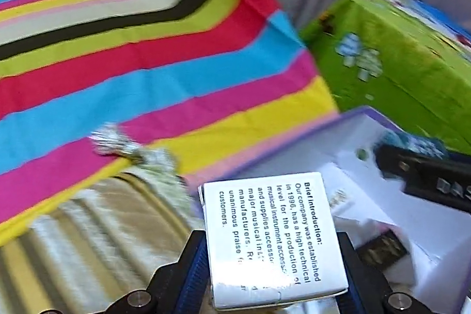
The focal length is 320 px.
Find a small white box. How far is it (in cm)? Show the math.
Pixel: (271, 235)
Edges: (207, 248), (335, 232)
Apparent span = sqrt((335 - 207)^2 + (248 - 232)^2) = 129 px
True span ≈ 3.7 cm
Distance from the camera = focal length * true span / apparent span = 320 * 3.7 / 129 = 9.2 cm
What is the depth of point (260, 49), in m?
0.43
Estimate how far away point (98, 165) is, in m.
0.22
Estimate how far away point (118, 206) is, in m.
0.15
